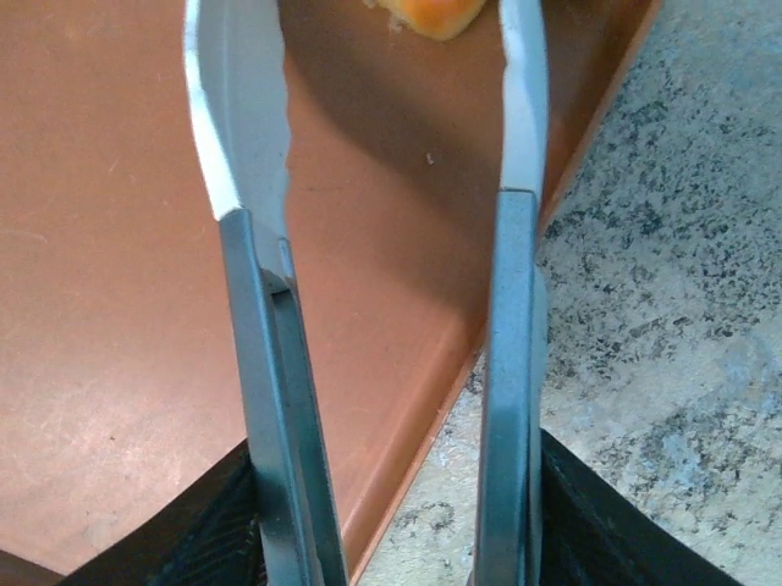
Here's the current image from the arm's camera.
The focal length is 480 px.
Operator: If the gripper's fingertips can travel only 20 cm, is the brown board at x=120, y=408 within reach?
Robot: Yes
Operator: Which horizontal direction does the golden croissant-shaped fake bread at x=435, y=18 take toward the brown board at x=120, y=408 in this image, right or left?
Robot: Left
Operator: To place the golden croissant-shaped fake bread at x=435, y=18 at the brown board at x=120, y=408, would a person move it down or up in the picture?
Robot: Down
